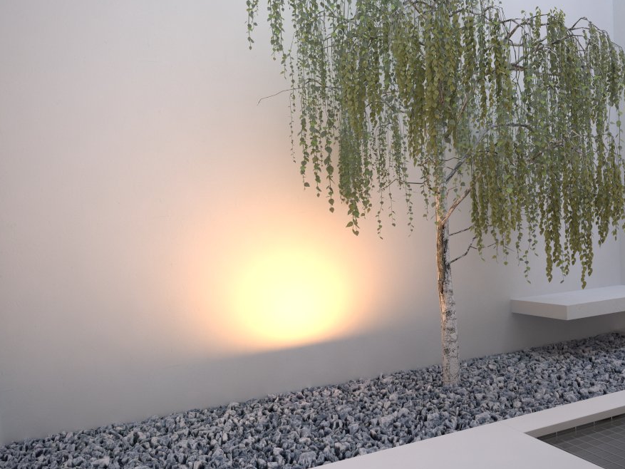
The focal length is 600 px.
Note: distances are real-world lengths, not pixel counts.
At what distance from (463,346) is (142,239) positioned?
2.25 m

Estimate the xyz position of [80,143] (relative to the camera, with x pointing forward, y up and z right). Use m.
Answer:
(3.73, 0.48, -1.21)

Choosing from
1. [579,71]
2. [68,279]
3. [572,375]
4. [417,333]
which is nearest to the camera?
[579,71]

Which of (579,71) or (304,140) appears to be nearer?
(579,71)

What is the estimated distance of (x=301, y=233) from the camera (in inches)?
158

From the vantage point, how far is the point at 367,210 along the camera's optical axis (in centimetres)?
381

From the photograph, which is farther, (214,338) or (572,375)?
(214,338)

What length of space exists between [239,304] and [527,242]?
219 centimetres

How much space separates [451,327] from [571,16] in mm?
2838

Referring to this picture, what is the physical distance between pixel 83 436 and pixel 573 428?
2.56 meters

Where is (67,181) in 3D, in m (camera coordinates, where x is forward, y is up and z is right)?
(3.70, 0.27, -1.27)

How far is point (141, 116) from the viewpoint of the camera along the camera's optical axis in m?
3.81

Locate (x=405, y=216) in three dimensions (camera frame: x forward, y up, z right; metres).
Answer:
(4.22, 0.13, 0.64)

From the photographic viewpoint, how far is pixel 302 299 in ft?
13.2

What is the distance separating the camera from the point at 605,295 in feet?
13.5

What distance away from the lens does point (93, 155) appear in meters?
3.74

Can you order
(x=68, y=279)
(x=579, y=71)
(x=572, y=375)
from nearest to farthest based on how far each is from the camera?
(x=579, y=71) < (x=572, y=375) < (x=68, y=279)

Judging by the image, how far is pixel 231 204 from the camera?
3.91 metres

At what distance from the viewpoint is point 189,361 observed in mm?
3822

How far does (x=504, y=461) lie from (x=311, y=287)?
6.67ft

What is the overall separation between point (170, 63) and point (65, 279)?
1.34 meters

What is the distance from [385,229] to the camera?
4.17m
